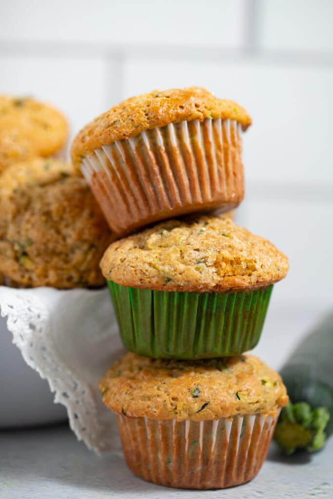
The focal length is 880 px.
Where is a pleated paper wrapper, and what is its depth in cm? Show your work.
Location: (167, 173)
Endpoints: (92, 191), (241, 155)
Apparent size = √((241 - 92)² + (191 - 155)²) = 153 px
Real size ≈ 6.5 cm
Depth = focal length · real size / apparent size = 880 · 6.5 / 153 = 37.4 cm
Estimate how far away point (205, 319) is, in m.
0.35
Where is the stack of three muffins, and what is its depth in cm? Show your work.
Location: (183, 288)
Endpoints: (159, 93), (206, 485)
Apparent size = √((206 - 159)² + (485 - 93)²) = 395 px
Real size ≈ 16.2 cm
Depth = focal length · real size / apparent size = 880 · 16.2 / 395 = 36.1 cm
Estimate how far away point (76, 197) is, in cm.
40.9
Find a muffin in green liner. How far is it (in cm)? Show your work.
Location: (192, 288)
Endpoints: (111, 297), (284, 276)
Apparent size = √((284 - 111)² + (297 - 276)²) = 174 px
Real size ≈ 7.0 cm
Depth = focal length · real size / apparent size = 880 · 7.0 / 174 = 35.4 cm
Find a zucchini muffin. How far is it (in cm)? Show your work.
Location: (193, 417)
Endpoints: (104, 402), (274, 423)
Apparent size = √((274 - 104)² + (423 - 402)²) = 171 px
Real size ≈ 7.0 cm
Depth = focal length · real size / apparent size = 880 · 7.0 / 171 = 36.0 cm
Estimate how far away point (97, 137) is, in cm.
36.9
